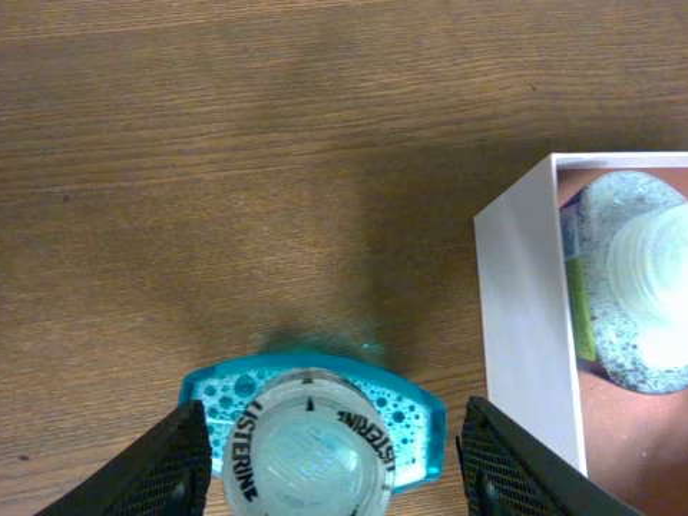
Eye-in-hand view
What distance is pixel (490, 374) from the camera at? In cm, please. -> Roughly 25.2 cm from the viewpoint.
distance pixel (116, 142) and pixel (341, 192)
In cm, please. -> Best guess: 13.9 cm.
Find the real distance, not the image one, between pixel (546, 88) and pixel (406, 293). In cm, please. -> roughly 16.2 cm
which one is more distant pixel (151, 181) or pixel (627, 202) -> I'd go with pixel (151, 181).
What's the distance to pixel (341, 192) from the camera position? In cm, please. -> Depth: 27.7 cm.
